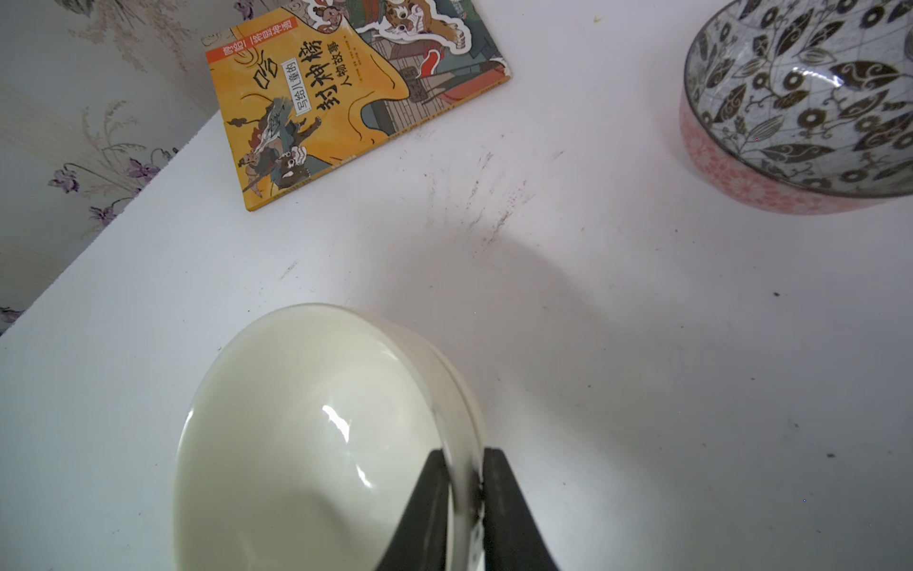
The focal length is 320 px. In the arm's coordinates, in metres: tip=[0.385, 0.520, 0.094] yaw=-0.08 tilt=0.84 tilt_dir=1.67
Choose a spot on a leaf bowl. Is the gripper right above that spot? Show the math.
Leaf bowl: at (797, 113)
Spot straight below the gripper: (490, 443)
Offset right in the image ≈ 0.181 m
Offset up in the image ≈ 0.165 m
Image right, in the arm's axes = (cos(yaw), sin(yaw)) = (cos(-0.08), sin(-0.08)) = (0.997, -0.080)
Image up, in the arm's axes = (-sin(yaw), cos(yaw)) = (0.080, 0.997)
Move = offset right × image right + offset up × image up = 0.181 × (0.997, -0.080) + 0.165 × (0.080, 0.997) = (0.194, 0.150) m
Goal = tip + move = (0.385, 0.520) + (0.194, 0.150) = (0.579, 0.670) m
Length of the move = √(0.194² + 0.150²) = 0.245 m
Lined up (within 0.02 m)? 0.245 ≥ 0.02, so no
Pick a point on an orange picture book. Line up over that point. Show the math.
Orange picture book: at (331, 74)
Spot straight below the gripper: (490, 443)
Offset right in the image ≈ -0.127 m
Offset up in the image ≈ 0.263 m
Image right, in the arm's axes = (cos(yaw), sin(yaw)) = (cos(-0.08), sin(-0.08)) = (0.997, -0.080)
Image up, in the arm's axes = (-sin(yaw), cos(yaw)) = (0.080, 0.997)
Move = offset right × image right + offset up × image up = -0.127 × (0.997, -0.080) + 0.263 × (0.080, 0.997) = (-0.106, 0.272) m
Goal = tip + move = (0.385, 0.520) + (-0.106, 0.272) = (0.279, 0.792) m
Length of the move = √((-0.106)² + 0.272²) = 0.292 m
Lined up already (within 0.02 m)? 0.292 ≥ 0.02, so no
